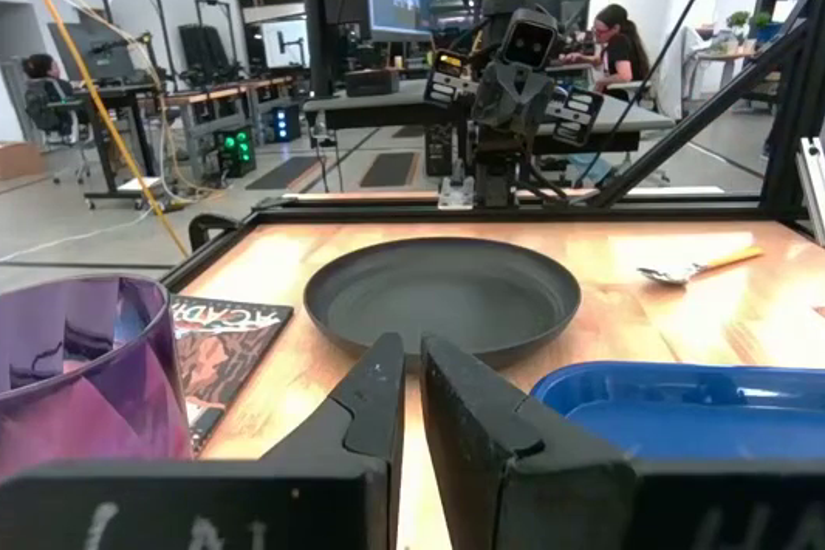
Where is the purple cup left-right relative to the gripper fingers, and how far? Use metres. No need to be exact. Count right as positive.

-0.12

